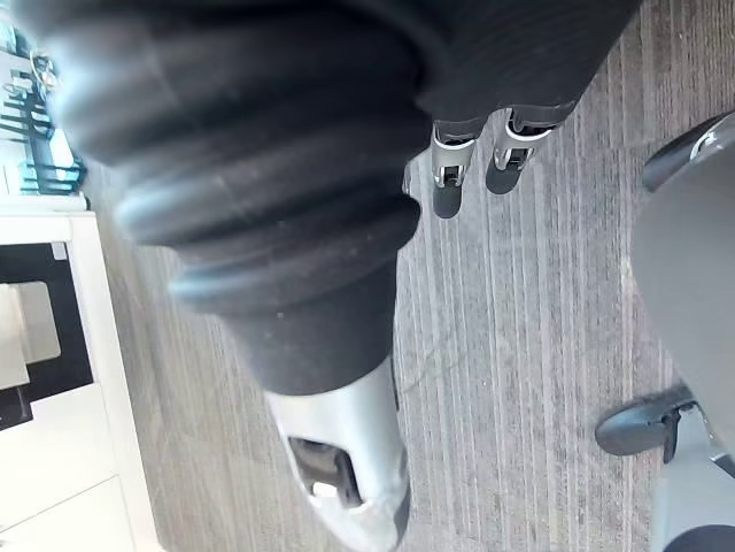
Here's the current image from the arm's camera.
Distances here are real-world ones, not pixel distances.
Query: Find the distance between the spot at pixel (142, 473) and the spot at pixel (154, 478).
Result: approx 3.5 in
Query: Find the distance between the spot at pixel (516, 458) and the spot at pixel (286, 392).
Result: approx 25.6 in
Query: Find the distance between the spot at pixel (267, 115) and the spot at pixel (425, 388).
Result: approx 26.3 in
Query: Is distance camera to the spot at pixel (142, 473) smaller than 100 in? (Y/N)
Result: Y
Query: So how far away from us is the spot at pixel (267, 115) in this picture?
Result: The camera is 1.8 in from the spot at pixel (267, 115).
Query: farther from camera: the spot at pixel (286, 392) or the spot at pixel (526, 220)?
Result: I'd go with the spot at pixel (526, 220).
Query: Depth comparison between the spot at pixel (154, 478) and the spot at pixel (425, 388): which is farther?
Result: The spot at pixel (154, 478), it's more distant.
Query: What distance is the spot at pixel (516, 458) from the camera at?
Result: Its depth is about 23.3 in.
